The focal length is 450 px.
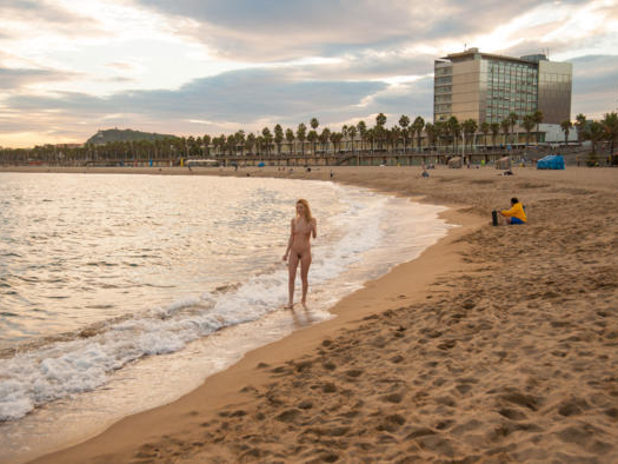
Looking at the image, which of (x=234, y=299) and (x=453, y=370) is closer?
(x=453, y=370)

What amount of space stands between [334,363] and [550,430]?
2578mm

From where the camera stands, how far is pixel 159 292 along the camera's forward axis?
11.1 meters

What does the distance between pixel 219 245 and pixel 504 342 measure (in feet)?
45.5

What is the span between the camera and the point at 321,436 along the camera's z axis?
3872mm

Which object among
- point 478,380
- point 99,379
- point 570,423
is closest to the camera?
point 570,423

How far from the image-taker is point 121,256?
16.5m

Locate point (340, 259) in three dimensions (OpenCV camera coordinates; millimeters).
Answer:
(948, 827, 13436)

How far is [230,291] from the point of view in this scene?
34.7 ft

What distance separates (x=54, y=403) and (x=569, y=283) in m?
7.91

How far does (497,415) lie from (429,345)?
6.12 feet

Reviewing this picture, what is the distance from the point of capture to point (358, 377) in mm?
5023

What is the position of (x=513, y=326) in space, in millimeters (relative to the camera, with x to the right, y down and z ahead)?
(2691, 1246, 5932)

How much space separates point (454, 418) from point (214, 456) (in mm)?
2067

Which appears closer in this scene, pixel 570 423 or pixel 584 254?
pixel 570 423

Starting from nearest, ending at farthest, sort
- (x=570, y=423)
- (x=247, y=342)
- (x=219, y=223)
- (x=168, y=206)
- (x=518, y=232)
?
(x=570, y=423)
(x=247, y=342)
(x=518, y=232)
(x=219, y=223)
(x=168, y=206)

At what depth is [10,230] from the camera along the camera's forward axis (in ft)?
82.8

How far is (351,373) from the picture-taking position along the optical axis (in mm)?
5155

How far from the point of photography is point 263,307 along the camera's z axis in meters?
9.20

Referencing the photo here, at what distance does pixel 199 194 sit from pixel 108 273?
39.4 meters

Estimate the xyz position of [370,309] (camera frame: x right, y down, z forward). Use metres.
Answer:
(1.10, 1.39, 8.13)

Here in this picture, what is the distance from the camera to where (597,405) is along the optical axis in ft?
12.4
